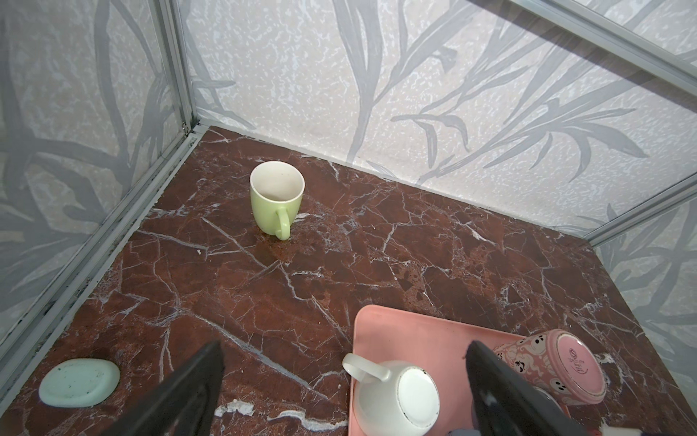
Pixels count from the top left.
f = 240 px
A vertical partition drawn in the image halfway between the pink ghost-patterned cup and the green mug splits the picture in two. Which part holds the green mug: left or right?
left
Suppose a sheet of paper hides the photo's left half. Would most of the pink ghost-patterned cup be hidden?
no
